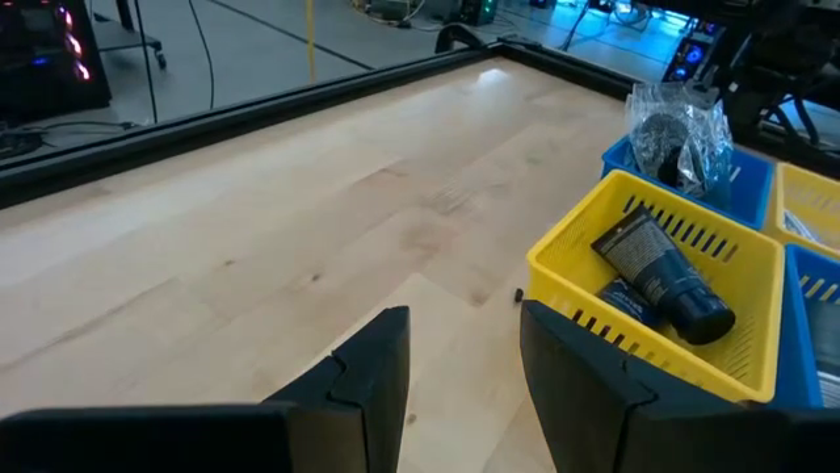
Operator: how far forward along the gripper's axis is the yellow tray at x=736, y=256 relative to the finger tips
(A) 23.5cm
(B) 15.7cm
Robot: B
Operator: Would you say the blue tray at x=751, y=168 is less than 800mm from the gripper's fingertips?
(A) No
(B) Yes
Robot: B
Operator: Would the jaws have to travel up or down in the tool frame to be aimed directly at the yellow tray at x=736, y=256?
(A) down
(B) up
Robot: A
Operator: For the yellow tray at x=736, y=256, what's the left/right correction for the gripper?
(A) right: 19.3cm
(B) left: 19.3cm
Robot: A
